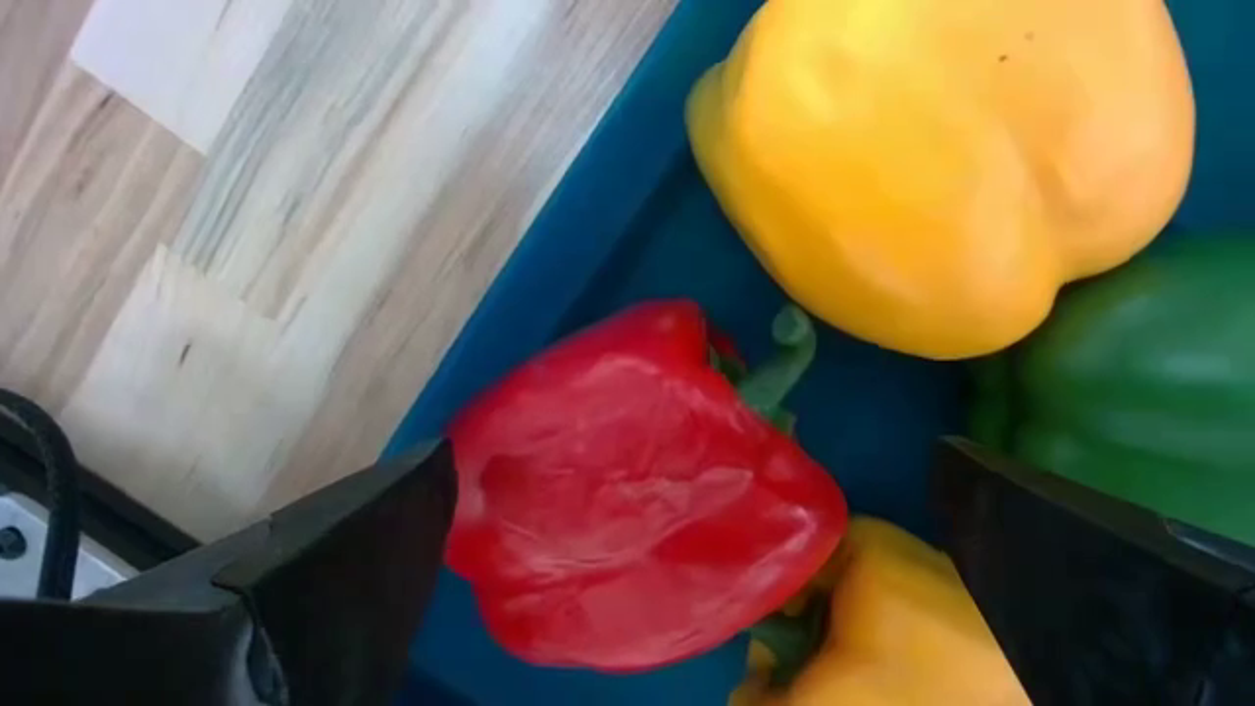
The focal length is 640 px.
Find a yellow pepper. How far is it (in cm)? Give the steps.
Position in the image: (942, 167)
Edge pixels: (706, 180), (1187, 180)
Span in the image = 1187 − 706 = 481 px
True span ≈ 8.1 cm
Distance = focal length × true span / span in the image = 640 × 8.1 / 481 = 10.8 cm
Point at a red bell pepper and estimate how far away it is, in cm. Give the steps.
Position in the image: (628, 514)
Edge pixels: (534, 358), (717, 644)
Span in the image = √((717 − 534)² + (644 − 358)²) = 340 px
True span ≈ 6.6 cm
Distance = focal length × true span / span in the image = 640 × 6.6 / 340 = 12.4 cm
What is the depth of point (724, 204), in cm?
12.4
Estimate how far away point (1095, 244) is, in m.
0.109
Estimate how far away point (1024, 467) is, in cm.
9.2
